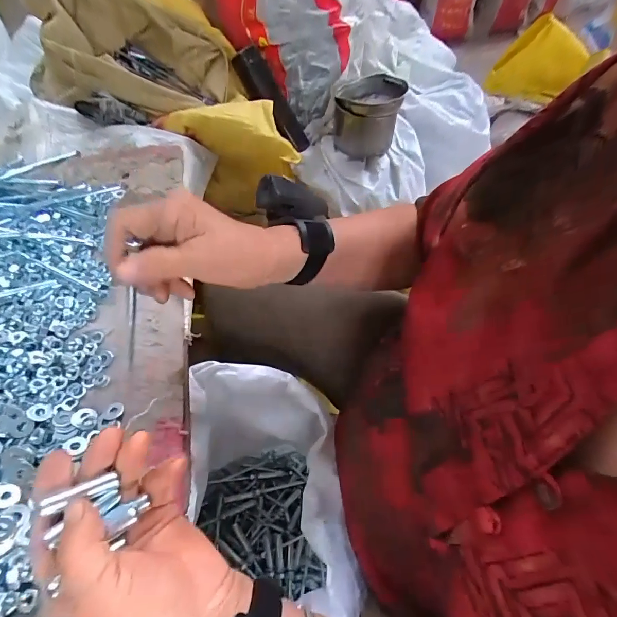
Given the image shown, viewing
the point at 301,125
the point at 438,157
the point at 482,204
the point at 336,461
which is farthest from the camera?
the point at 438,157

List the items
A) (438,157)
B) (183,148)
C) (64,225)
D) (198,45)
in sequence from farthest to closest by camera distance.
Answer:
(438,157)
(198,45)
(183,148)
(64,225)

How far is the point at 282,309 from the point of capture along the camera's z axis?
51.7 cm

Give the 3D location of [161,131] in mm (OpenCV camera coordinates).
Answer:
(-229, -276, 603)

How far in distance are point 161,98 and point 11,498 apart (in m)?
0.63

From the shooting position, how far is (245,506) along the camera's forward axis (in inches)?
25.03

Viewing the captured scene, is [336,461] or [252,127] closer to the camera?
[336,461]

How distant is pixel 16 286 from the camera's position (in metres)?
0.42

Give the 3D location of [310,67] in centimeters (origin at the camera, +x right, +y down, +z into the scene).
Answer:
(0.5, -53.0, 84.0)

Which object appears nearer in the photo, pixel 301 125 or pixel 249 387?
pixel 249 387

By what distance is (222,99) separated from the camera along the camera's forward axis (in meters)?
0.78

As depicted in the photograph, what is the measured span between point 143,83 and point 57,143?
171 millimetres

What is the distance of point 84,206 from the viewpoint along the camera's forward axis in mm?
506

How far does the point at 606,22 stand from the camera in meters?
1.40

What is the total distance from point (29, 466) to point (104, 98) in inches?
21.62

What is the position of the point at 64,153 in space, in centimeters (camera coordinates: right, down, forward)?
(-36.9, -23.5, 58.8)

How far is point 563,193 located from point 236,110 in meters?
0.52

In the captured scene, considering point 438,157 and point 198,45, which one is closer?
point 198,45

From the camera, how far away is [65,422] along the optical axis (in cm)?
35.4

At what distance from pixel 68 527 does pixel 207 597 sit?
9.1cm

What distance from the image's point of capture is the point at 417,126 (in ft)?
3.33

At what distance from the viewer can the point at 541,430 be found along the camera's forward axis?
0.18 m

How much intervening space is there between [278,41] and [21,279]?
69.7 centimetres
